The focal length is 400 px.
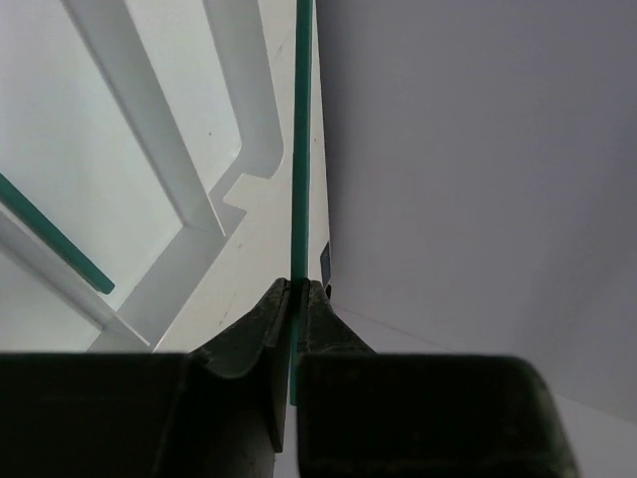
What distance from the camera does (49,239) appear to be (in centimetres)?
16.8

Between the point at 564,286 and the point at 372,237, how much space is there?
0.247 m

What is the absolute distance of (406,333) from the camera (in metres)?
0.709

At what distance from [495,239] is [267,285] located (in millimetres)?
274

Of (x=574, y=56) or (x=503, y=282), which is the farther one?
(x=503, y=282)

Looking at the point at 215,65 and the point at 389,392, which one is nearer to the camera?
the point at 389,392

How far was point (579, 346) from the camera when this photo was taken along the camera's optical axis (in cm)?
53.8

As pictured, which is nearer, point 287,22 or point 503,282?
point 287,22

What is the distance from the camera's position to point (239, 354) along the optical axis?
0.078 m

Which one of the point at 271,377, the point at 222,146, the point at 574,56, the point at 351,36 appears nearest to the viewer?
the point at 271,377

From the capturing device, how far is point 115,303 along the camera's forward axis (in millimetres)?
224

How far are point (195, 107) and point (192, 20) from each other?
0.154 feet

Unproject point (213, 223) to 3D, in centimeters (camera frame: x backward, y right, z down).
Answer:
(-24.8, -6.6, -1.0)

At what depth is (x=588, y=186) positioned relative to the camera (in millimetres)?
374

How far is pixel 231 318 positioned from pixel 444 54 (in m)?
0.308

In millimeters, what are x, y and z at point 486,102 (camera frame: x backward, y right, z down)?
(-360, 152, -123)

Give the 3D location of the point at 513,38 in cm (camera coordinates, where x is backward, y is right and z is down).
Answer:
(-31.3, 15.4, -15.7)

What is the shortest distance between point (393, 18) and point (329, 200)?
0.260 m

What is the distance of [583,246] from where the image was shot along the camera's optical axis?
425 millimetres

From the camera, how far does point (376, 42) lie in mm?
365

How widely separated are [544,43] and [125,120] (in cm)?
30.5

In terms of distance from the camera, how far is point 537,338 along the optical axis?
0.567 meters

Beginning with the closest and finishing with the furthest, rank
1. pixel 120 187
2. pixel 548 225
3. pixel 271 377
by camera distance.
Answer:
pixel 271 377 → pixel 120 187 → pixel 548 225
